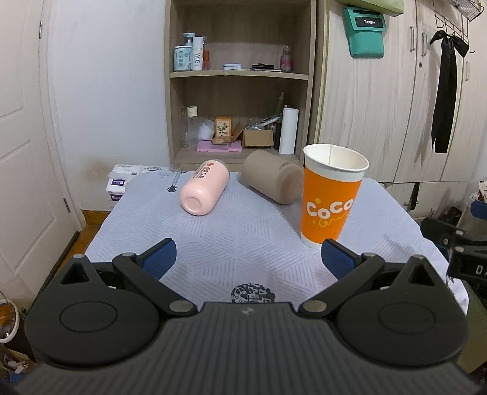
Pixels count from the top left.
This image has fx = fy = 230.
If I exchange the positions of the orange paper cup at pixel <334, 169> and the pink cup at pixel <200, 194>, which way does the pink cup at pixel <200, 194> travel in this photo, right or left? right
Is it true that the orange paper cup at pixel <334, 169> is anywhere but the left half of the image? yes
